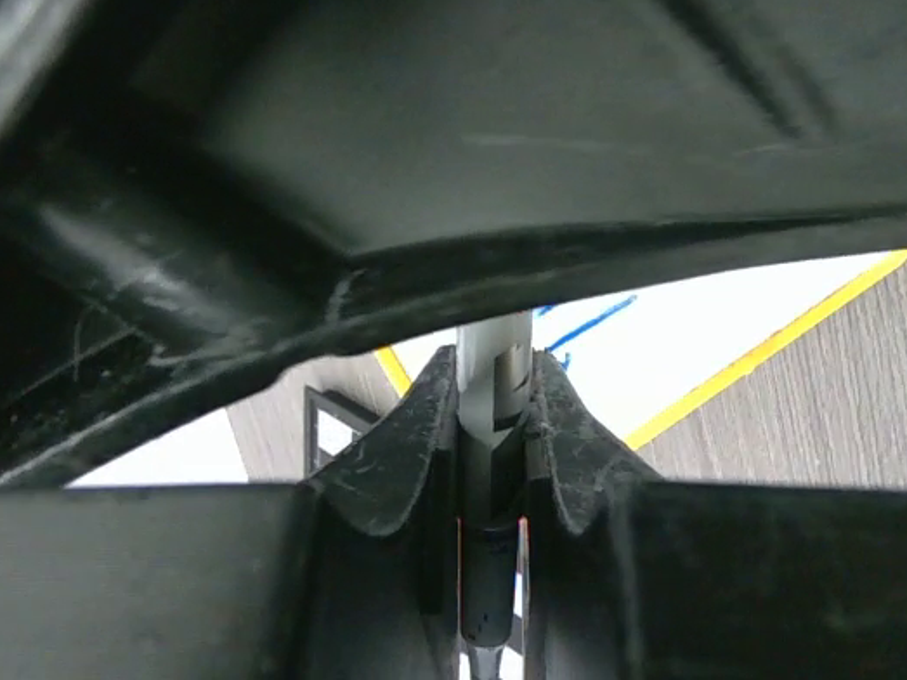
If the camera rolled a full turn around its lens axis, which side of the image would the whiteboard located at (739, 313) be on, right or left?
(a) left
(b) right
(b) right
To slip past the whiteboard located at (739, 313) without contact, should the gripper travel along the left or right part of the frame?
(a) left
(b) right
(a) left
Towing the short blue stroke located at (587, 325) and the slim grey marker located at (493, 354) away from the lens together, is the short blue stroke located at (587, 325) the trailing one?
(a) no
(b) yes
(a) no
